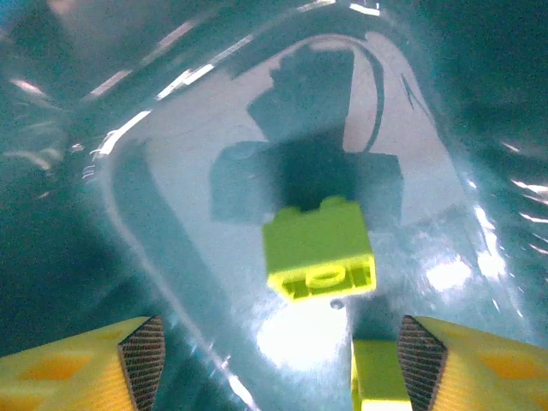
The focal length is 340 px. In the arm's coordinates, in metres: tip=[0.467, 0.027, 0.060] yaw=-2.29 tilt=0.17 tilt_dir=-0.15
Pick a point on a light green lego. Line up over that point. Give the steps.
Light green lego: pixel (318, 248)
Going straight down, the gripper lands at: (284, 300)
Error right in the image: about 0.011 m
Error up in the image: about 0.020 m
Image right, in the arm's axes = (cos(yaw), sin(yaw)) = (cos(-2.29), sin(-2.29)) = (-0.659, -0.752)
Image up, in the arm's axes = (-sin(yaw), cos(yaw)) = (0.752, -0.659)
Move = error right * image right + error up * image up = 0.011 * (-0.659, -0.752) + 0.020 * (0.752, -0.659) = (0.008, -0.021) m
Goal = tip + move = (0.467, 0.027) + (0.008, -0.021) = (0.475, 0.006) m
Length of the move = sqrt(0.008^2 + (-0.021)^2) = 0.022 m
Lined up already (within 0.02 m)? 0.022 >= 0.02, so no
